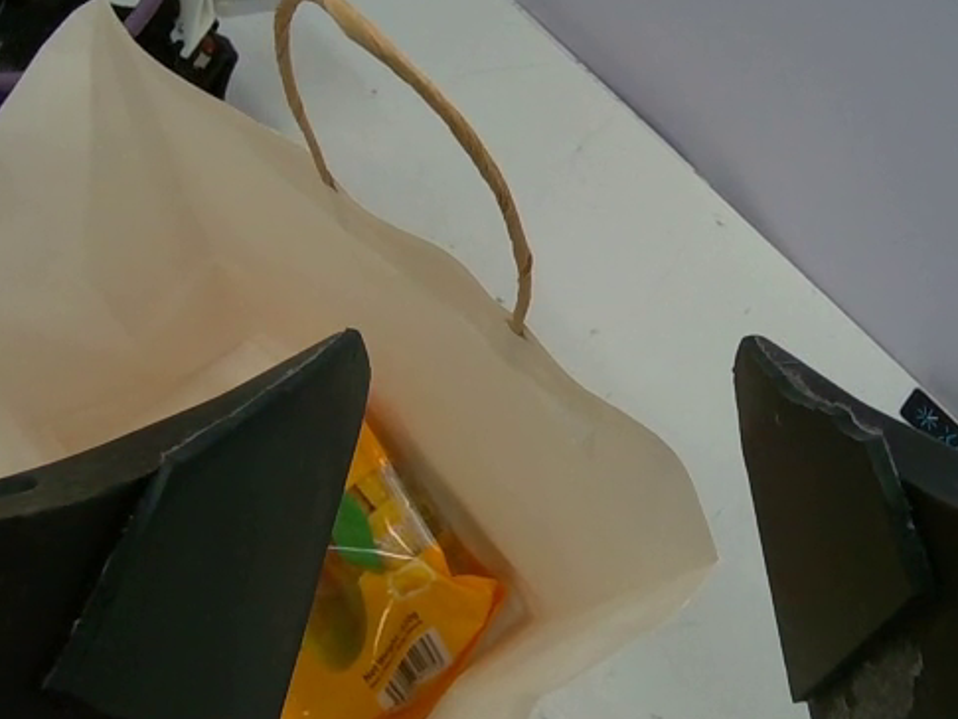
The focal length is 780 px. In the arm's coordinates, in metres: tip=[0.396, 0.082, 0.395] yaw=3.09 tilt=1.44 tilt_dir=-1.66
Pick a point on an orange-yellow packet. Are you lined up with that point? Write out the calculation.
Orange-yellow packet: pixel (396, 627)
Spot straight below the gripper: (413, 597)
Error right in the image: about -0.007 m
Error up in the image: about -0.013 m
Image right, in the arm's axes = (cos(yaw), sin(yaw)) = (cos(3.09), sin(3.09)) = (-0.999, 0.052)
Image up, in the arm's axes = (-sin(yaw), cos(yaw)) = (-0.052, -0.999)
Move = error right * image right + error up * image up = -0.007 * (-0.999, 0.052) + (-0.013) * (-0.052, -0.999) = (0.008, 0.013) m
Goal = tip + move = (0.396, 0.082) + (0.008, 0.013) = (0.404, 0.095) m
Length of the move = sqrt(0.008^2 + 0.013^2) = 0.015 m
Lined up (within 0.02 m)? 0.015 < 0.02, so yes
